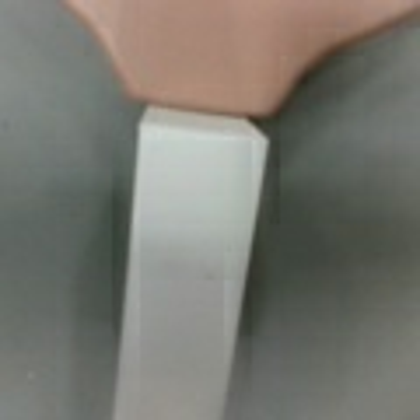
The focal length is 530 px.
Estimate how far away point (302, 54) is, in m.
0.103
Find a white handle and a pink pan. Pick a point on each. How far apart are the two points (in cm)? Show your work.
White handle: at (194, 271), depth: about 9.0 cm
Pink pan: at (218, 47), depth: about 10.1 cm
Gap in the image plane: about 4.2 cm
Depth gap = 10.1 - 9.0 = 1.1 cm
Straight-line distance = sqrt(gap in the image plane^2 + depth gap^2) = sqrt(4.2^2 + 1.1^2) = 4.3 cm
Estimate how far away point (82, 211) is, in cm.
12.7
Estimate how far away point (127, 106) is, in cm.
12.1
